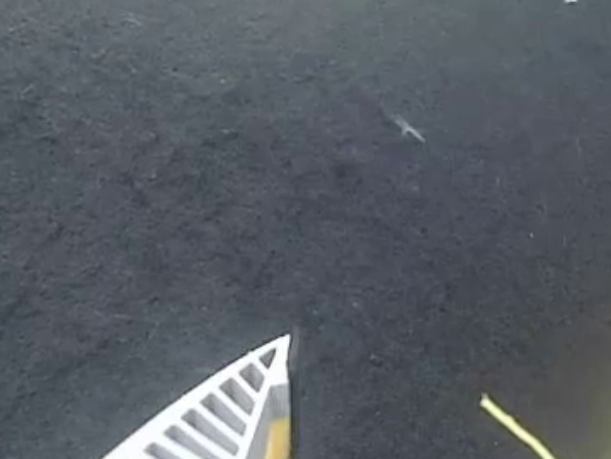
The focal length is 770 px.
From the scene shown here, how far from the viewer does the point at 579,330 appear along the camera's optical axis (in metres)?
0.24

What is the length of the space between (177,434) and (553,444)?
0.15m

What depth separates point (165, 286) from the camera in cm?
23.1

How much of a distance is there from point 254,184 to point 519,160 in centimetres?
10.3

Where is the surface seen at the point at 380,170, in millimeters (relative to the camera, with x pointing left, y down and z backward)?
(-27, -21, -273)

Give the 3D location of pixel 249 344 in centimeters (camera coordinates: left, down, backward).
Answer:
(1.6, 3.3, -22.3)

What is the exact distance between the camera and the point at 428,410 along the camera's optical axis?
0.721 ft

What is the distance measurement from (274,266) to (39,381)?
2.86 inches

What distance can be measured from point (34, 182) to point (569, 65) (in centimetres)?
22.3

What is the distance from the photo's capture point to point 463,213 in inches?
10.53

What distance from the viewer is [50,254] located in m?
0.23

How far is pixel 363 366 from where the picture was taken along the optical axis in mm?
225

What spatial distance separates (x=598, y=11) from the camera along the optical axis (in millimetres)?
361

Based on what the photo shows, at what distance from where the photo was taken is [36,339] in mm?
215

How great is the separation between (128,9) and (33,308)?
0.13 m

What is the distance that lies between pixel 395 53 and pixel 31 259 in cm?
16.4

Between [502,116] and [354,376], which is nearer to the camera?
[354,376]

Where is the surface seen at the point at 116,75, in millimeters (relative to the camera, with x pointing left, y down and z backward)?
(66, -54, -279)

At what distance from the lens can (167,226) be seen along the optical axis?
0.24 m

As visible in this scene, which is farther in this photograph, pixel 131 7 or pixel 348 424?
pixel 131 7

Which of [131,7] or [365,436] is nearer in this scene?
[365,436]
